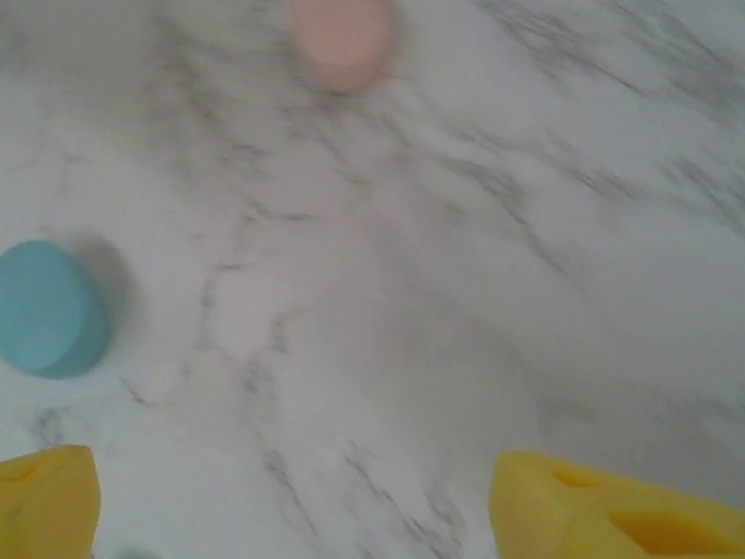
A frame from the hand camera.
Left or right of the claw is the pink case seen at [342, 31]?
right
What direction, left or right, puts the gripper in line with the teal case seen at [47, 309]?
left
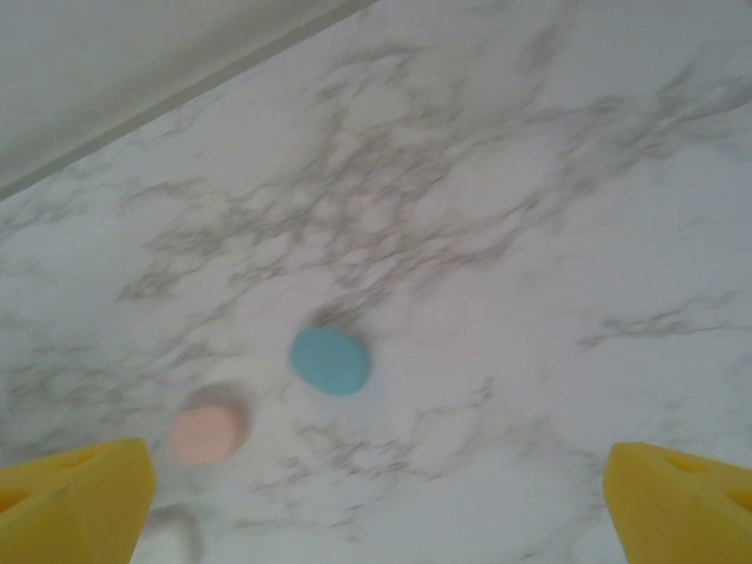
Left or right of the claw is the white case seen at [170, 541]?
left
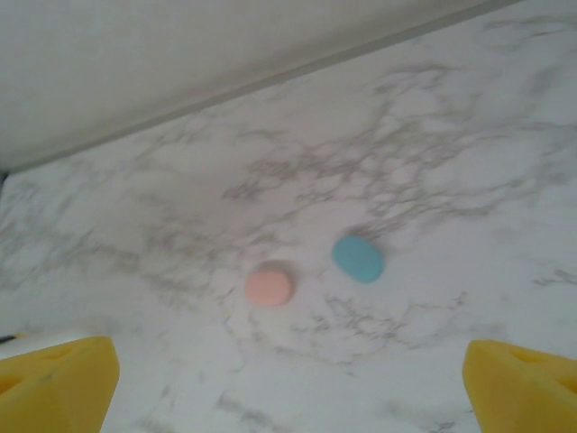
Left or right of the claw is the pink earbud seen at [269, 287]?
left
